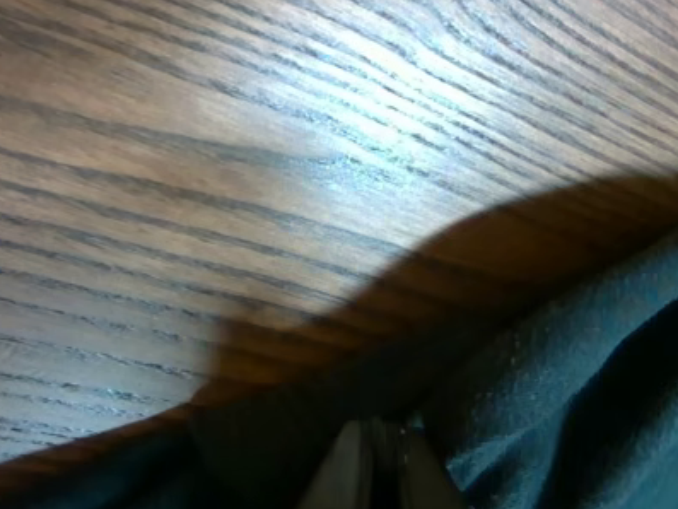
Q: Where along the depth axis is the surface at 438,468, counting from the camera (millimeters)? Number only.
A: 74
Q: How far back from the lens is the surface at 429,164 (millimeters)? Number only.
A: 132
Q: Give the 3D distance separating the surface at 250,58 and the surface at 21,373. I need it in millimeters. Number only.
A: 84
Q: How distant is the surface at 438,468 from the surface at 294,397 (millimeters)? Number only.
A: 70
Q: Depth of the surface at 21,373 from the viewer (millimeters)? Number only.
A: 127
Q: distance from camera to the surface at 64,159 (millimeters)? Number only.
A: 116
